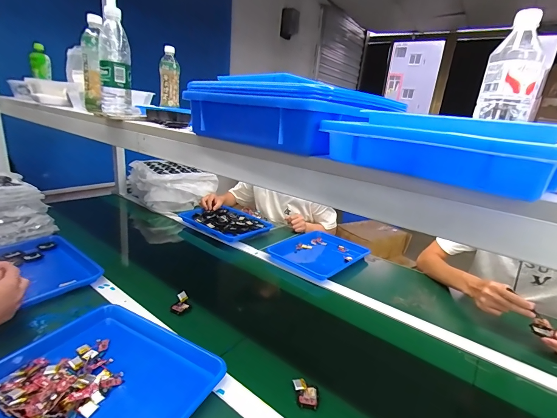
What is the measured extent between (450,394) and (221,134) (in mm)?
1190

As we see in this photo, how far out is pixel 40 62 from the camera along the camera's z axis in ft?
3.537

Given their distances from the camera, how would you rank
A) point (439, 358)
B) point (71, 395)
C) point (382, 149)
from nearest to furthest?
point (382, 149)
point (71, 395)
point (439, 358)

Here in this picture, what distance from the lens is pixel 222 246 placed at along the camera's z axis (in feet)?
3.534

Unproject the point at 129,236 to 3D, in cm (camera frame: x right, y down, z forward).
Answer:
(-74.4, 13.5, 150.4)

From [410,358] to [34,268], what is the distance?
128.0 cm

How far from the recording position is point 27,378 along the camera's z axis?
48.3cm

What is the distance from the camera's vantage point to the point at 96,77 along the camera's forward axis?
71.1cm

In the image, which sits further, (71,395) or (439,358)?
(439,358)

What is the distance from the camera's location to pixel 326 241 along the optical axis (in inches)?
44.22

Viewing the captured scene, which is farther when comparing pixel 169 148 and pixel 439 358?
pixel 439 358

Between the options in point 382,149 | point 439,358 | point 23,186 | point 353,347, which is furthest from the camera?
point 353,347

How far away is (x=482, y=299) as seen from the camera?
735mm

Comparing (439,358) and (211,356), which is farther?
(439,358)

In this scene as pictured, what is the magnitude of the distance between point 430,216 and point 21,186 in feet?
3.425

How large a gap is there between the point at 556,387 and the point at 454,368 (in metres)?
0.440

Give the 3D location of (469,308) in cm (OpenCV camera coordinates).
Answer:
(59.3, 31.1, 94.1)

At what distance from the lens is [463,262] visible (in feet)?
3.435

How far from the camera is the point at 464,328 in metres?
0.804

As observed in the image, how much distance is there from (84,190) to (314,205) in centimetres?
137.6

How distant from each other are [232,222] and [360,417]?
2.455 feet

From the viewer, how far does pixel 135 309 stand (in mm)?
732

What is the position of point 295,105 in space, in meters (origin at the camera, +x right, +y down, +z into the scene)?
(0.018, -0.113, 0.329)
